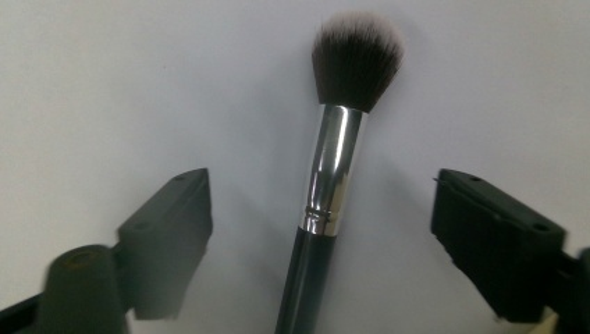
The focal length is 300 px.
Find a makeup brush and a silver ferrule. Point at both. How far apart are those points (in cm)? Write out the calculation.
Makeup brush: pixel (356, 53), depth ≈ 10.5 cm
Silver ferrule: pixel (343, 120), depth ≈ 11.3 cm
Gap in the image plane ≈ 2.2 cm
Depth gap = 11.3 - 10.5 = 0.8 cm
Straight-line distance = sqrt(gap in the image plane^2 + depth gap^2) = sqrt(2.2^2 + 0.8^2) = 2.3 cm
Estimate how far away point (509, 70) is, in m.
0.12
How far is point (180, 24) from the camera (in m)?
0.14
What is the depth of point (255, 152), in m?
0.14
